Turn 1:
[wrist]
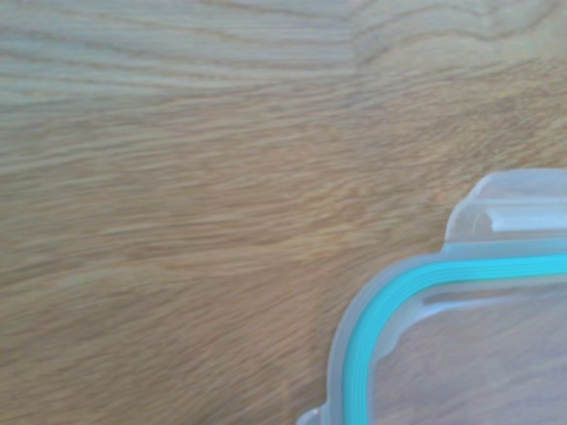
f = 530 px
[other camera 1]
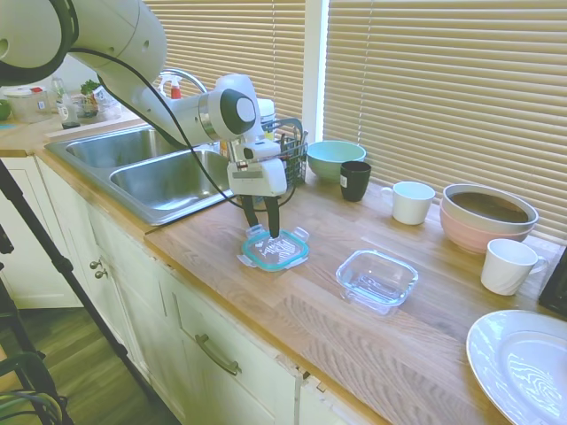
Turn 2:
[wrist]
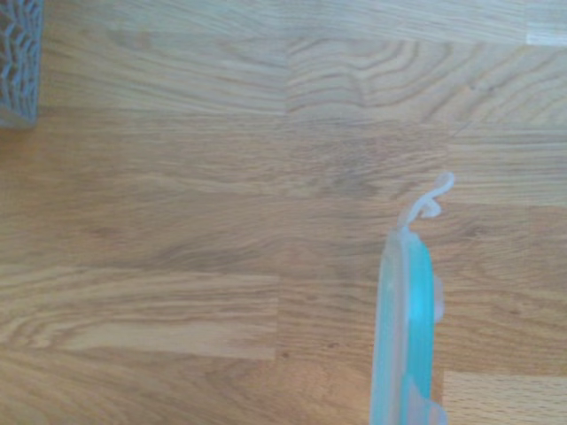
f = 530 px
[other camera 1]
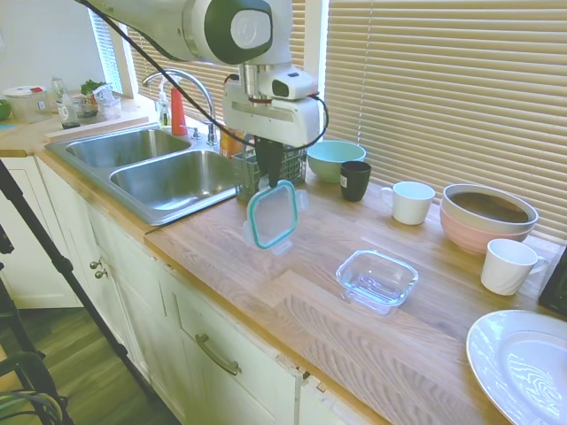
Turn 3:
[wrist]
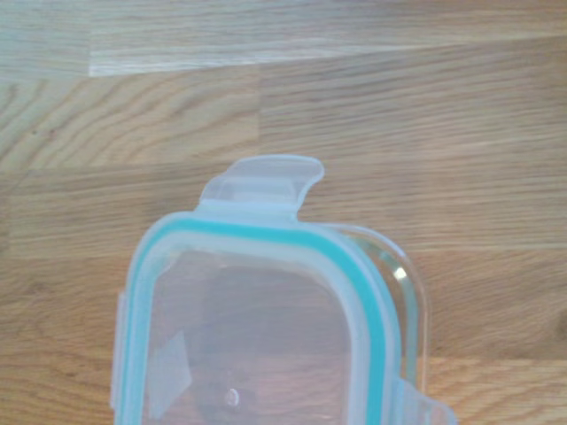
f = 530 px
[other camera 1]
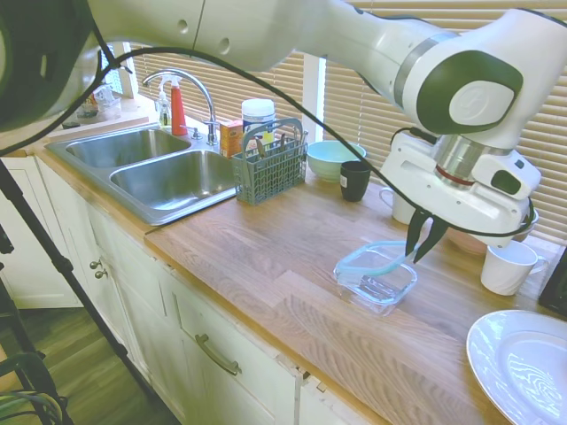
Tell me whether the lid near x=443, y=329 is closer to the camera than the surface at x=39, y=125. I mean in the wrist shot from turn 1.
No.
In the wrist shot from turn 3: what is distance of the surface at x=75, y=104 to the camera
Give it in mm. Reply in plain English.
Depth: 304 millimeters.
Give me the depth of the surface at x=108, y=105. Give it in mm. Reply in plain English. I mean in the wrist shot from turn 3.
Depth: 300 millimeters.
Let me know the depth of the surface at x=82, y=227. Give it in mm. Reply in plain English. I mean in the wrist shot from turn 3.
Roughly 300 millimeters from the viewpoint.
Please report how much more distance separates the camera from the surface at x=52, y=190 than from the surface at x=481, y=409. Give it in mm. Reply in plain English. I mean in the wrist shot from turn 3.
My estimate is 53 millimeters.
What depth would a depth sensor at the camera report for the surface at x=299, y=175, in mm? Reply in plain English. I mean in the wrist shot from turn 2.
Maybe 328 millimeters.
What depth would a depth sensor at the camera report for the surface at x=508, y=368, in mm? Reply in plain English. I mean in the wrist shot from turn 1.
Approximately 174 millimeters.
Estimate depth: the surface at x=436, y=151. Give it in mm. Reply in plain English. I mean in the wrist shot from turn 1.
It's 167 millimeters away.
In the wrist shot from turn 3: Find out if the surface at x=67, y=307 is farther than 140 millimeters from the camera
Yes.
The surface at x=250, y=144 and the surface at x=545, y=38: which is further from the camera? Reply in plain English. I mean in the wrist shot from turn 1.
The farther one is the surface at x=545, y=38.
